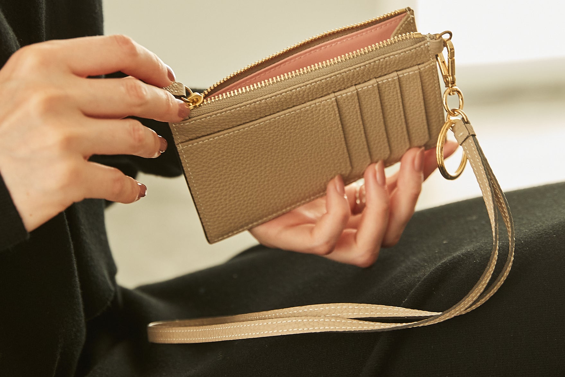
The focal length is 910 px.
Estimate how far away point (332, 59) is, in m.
0.518
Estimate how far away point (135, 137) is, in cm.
41.9
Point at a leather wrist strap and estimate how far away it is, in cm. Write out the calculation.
Pixel: (358, 311)
Edges: (148, 339), (510, 218)
Apparent span = √((510 - 148)² + (339 - 218)²) = 382 px
True span ≈ 19.5 cm
Distance = focal length × true span / apparent span = 910 × 19.5 / 382 = 46.5 cm
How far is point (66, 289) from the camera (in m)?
0.478
